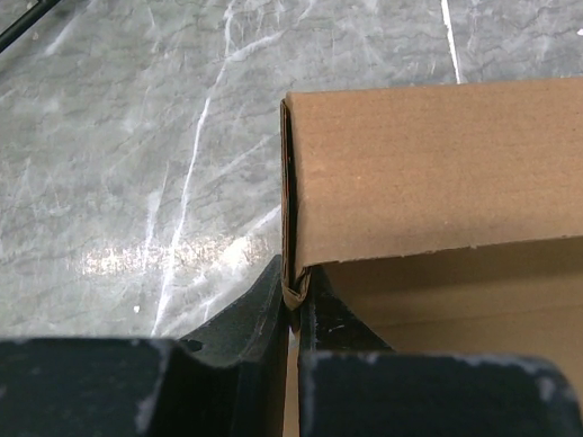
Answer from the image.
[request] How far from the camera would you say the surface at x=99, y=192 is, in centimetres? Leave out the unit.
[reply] 20.0
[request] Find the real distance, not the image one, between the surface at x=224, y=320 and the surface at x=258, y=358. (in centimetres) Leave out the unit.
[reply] 2.4
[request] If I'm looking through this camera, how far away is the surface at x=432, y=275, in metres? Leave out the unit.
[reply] 0.192
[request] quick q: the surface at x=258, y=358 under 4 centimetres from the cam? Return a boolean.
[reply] False
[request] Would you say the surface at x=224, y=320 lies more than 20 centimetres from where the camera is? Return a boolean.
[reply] False
